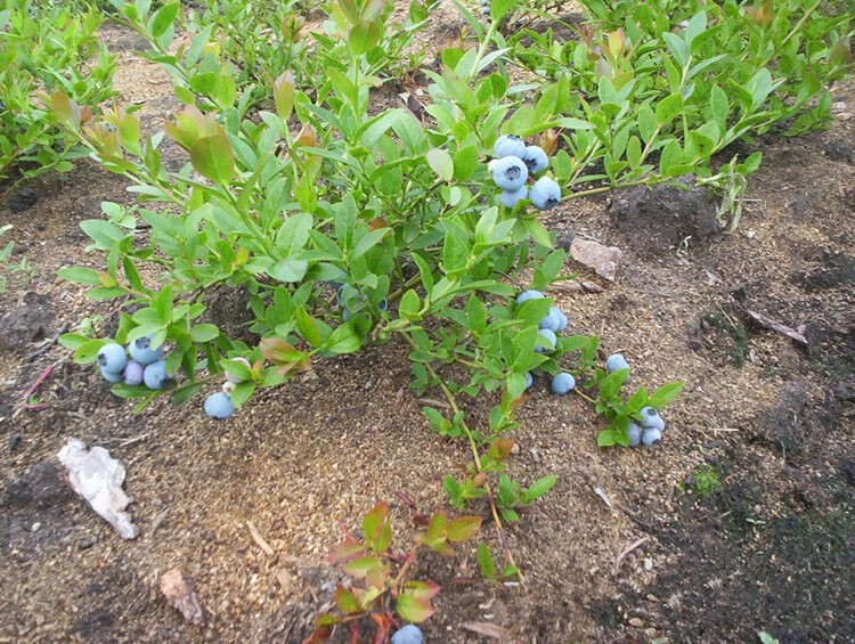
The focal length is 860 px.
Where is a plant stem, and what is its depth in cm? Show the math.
Location: (474, 457)
Opposite edges: (408, 334), (524, 580)
Apparent size = √((524 − 408)² + (580 − 334)²) = 272 px
Physical size ≈ 12.6 cm
Distance = focal length × physical size ÷ apparent size = 860 × 12.6 ÷ 272 = 39.8 cm
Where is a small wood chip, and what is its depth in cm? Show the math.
Location: (776, 326)
Opposite edges: (746, 310), (806, 342)
Apparent size = √((806 − 746)² + (342 − 310)²) = 68 px
Physical size ≈ 4.0 cm
Distance = focal length × physical size ÷ apparent size = 860 × 4.0 ÷ 68 = 50.6 cm
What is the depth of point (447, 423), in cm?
40.4
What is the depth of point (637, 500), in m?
0.409
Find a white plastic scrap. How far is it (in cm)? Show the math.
Location: (99, 483)
Opposite edges: (70, 438), (135, 536)
Apparent size = √((135 − 70)² + (536 − 438)²) = 118 px
Physical size ≈ 5.4 cm
Distance = focal length × physical size ÷ apparent size = 860 × 5.4 ÷ 118 = 39.4 cm
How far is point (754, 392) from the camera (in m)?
0.466
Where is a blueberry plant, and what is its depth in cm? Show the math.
Location: (388, 573)
Opposite edges: (306, 642), (477, 516)
Apparent size = √((477 − 306)² + (642 − 516)²) = 212 px
Physical size ≈ 8.3 cm
Distance = focal length × physical size ÷ apparent size = 860 × 8.3 ÷ 212 = 33.7 cm
